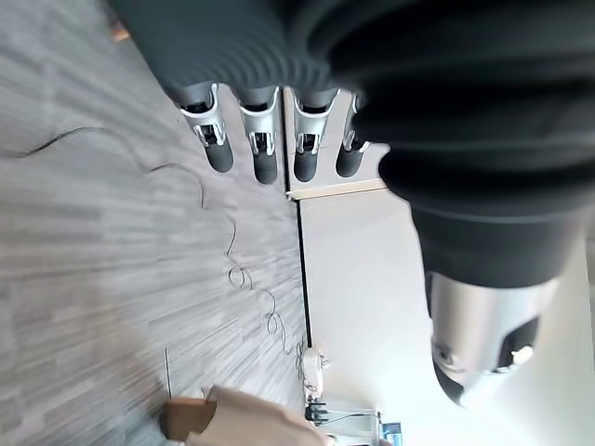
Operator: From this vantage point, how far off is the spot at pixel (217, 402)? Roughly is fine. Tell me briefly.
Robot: Roughly 835 mm from the viewpoint.
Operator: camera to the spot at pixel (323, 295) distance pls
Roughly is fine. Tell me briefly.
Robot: Roughly 2777 mm.
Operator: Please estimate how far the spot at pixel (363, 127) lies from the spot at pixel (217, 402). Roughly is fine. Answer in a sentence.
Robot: It comes to 943 mm.
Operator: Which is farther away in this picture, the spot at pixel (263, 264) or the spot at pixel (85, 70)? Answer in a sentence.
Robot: I'd go with the spot at pixel (263, 264).
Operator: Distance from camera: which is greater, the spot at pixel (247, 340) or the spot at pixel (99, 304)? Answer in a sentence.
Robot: My answer is the spot at pixel (247, 340).
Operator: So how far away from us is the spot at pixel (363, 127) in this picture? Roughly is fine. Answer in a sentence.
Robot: I'd estimate 78 mm.
